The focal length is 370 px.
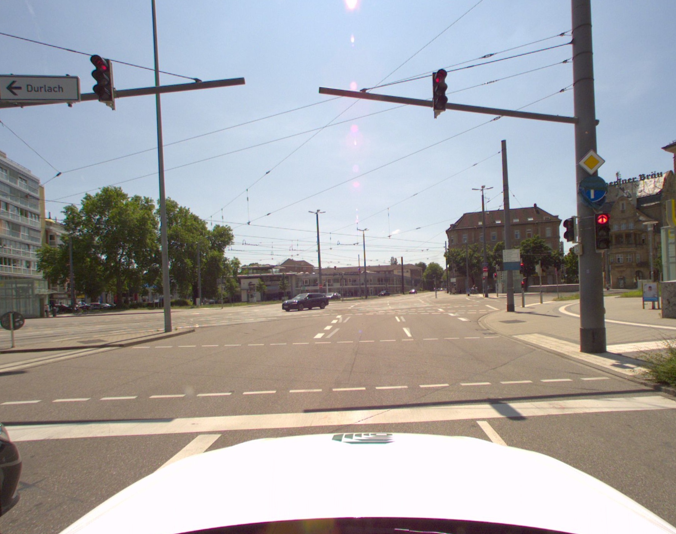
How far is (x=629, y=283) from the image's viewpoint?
74.8 meters

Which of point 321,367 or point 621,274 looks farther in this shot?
point 621,274

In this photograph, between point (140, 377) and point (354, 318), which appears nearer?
point (140, 377)

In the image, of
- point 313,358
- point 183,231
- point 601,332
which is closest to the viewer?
point 313,358

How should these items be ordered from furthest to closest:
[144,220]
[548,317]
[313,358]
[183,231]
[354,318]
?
[183,231] > [144,220] > [354,318] > [548,317] > [313,358]

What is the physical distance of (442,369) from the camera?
6.99 m

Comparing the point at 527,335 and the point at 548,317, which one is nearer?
the point at 527,335

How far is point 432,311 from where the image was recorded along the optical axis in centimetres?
2499

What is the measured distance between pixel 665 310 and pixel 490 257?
6774cm

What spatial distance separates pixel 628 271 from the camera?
246 feet

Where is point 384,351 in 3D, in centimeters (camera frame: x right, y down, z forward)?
(124, 219, 947)

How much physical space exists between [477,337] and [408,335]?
8.03 feet

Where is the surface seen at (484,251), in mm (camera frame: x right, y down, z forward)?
(31178, -3222, 77390)

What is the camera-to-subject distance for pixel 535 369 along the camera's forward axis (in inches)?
266

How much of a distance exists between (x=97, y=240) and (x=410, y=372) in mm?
73582

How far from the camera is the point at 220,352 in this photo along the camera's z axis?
1014 centimetres

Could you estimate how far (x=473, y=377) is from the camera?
6.26 m

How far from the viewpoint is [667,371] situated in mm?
5195

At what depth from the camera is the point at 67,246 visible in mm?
54830

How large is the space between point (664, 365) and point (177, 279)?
7044 centimetres

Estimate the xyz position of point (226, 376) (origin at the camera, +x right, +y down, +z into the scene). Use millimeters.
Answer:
(-2135, 2081, 7118)

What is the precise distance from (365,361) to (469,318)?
12506 millimetres

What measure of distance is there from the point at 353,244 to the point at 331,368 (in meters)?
25.3
